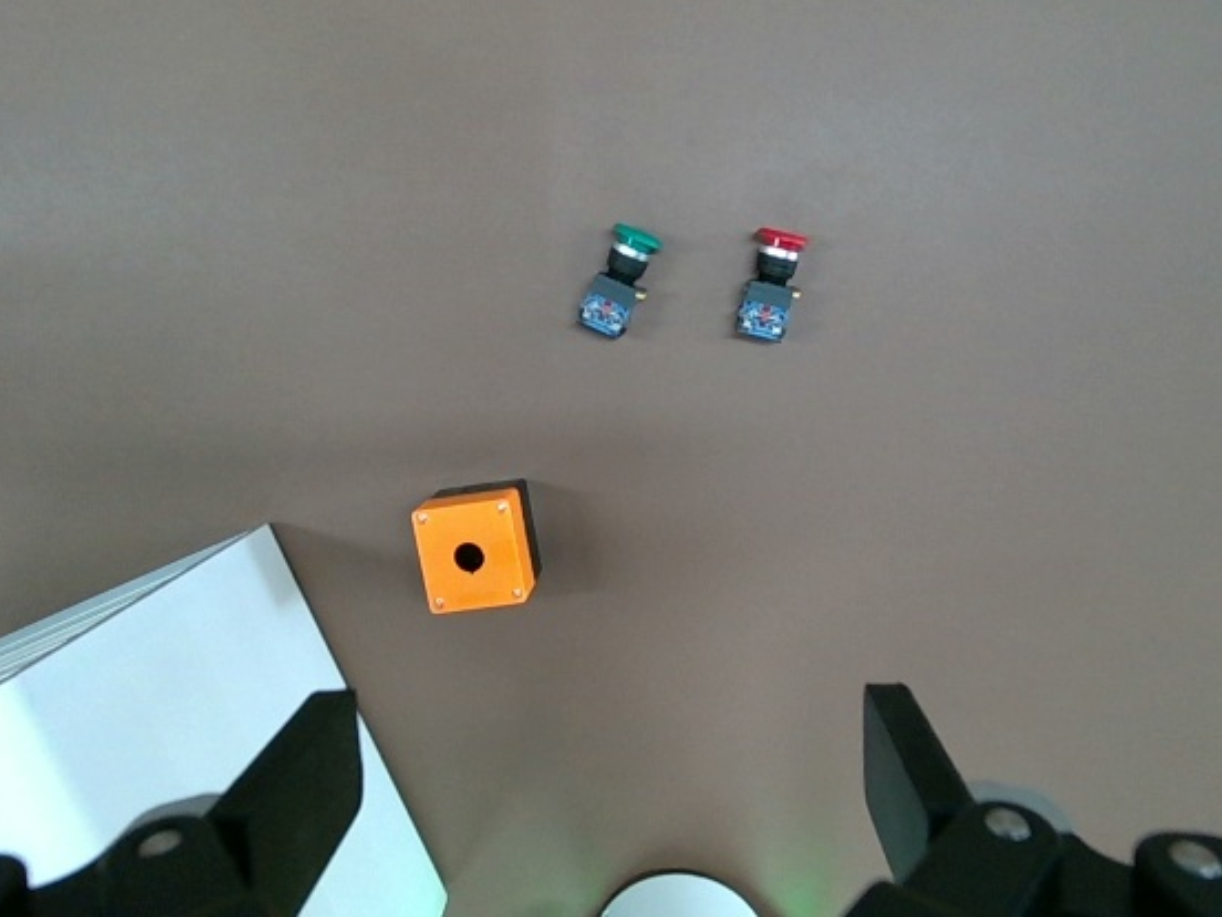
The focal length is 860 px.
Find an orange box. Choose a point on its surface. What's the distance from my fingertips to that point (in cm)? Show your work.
Where the fingertips would meet: at (612, 701), depth ≈ 16.4 cm
Orange box: at (474, 530), depth ≈ 61.3 cm
Ahead = object depth - fingertip depth = 61.3 - 16.4 = 44.9 cm
Right of the fingertips ≈ -12.8 cm
Down from the fingertips ≈ 4.2 cm
Total distance = √(ahead² + right² + down²) = √(44.9² + (-12.8)² + 4.2²) = 46.9 cm
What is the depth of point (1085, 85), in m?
0.61
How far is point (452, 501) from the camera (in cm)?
63.1
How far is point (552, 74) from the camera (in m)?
0.63
